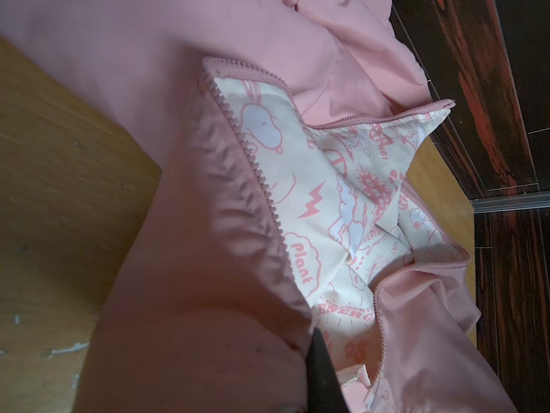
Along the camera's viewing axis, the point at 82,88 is 141 mm out.
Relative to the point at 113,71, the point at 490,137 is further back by 345 mm.
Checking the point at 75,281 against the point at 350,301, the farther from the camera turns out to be the point at 350,301.
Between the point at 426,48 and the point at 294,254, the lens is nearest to the point at 294,254.
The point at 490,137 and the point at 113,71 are 680 mm apart.
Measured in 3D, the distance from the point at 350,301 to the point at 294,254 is 116 mm.
